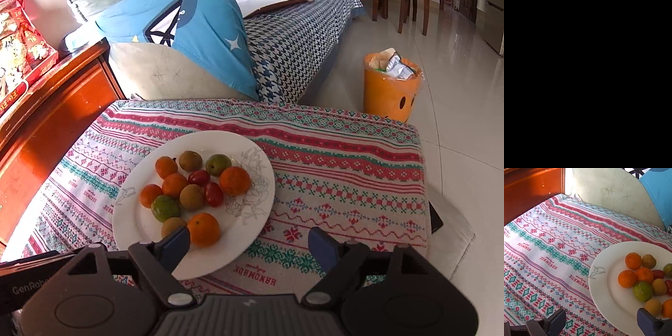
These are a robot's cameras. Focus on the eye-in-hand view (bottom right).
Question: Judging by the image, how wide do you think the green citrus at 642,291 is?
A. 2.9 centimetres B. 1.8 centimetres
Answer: A.

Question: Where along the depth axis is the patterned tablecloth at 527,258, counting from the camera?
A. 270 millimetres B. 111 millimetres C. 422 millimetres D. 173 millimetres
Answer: A.

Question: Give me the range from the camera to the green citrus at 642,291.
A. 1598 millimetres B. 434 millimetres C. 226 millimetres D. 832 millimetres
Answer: C.

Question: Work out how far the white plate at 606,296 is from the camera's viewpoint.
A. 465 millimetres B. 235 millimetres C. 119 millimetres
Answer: B.

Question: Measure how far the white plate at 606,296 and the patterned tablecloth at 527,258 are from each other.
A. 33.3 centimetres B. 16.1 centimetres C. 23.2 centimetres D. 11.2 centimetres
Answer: B.

